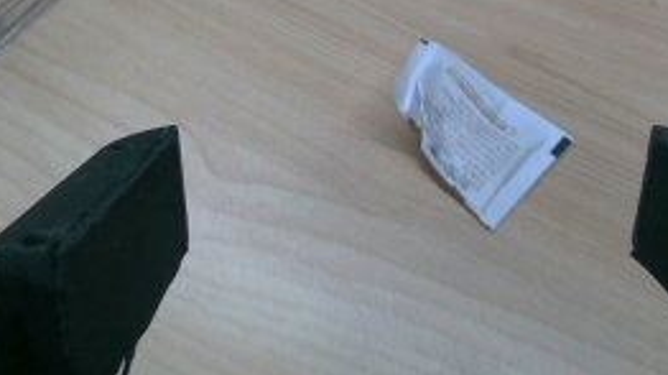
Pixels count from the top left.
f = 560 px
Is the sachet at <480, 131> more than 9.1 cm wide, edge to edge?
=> No.
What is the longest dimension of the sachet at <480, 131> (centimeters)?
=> 5.9
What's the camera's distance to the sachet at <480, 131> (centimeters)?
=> 19.3
